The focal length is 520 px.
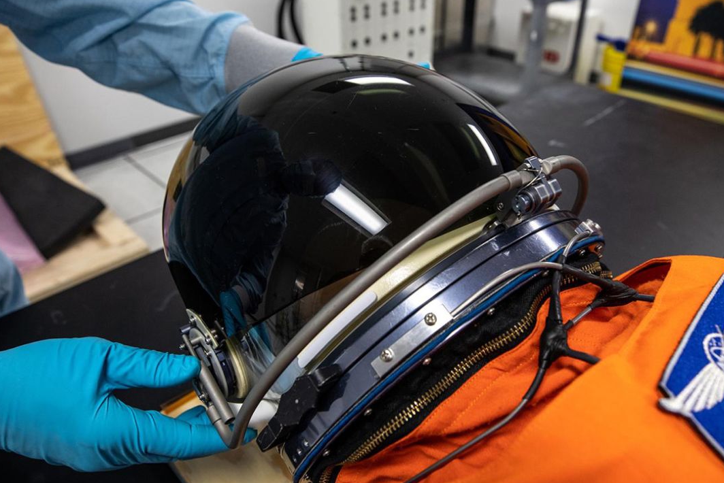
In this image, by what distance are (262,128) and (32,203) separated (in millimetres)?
1610

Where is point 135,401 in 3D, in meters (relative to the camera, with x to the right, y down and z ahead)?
(-0.31, 0.22, 0.75)

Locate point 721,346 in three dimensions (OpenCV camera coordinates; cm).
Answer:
(30, 9, 40)

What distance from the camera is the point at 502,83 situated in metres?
2.89

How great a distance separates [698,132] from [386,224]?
1.52m

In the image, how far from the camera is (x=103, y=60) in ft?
3.09

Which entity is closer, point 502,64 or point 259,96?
point 259,96

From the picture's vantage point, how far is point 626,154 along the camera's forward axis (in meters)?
1.37

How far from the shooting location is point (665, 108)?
168 cm

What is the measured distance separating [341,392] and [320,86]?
0.29 m

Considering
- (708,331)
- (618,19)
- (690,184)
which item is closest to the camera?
(708,331)

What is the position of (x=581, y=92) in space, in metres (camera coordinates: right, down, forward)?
(0.81, -0.55, 1.82)

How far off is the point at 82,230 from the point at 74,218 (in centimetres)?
5

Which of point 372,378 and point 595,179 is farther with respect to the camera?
point 595,179

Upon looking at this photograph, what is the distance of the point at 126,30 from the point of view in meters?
0.91

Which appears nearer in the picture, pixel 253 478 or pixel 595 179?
pixel 253 478

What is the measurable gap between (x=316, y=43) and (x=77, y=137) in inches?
46.1

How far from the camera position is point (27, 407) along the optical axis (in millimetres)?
576

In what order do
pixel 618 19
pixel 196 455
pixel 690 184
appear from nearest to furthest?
1. pixel 196 455
2. pixel 690 184
3. pixel 618 19

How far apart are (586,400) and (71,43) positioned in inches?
38.3

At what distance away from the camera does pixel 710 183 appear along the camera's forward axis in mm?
1238

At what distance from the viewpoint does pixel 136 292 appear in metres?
0.95

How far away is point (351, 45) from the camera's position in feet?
7.89
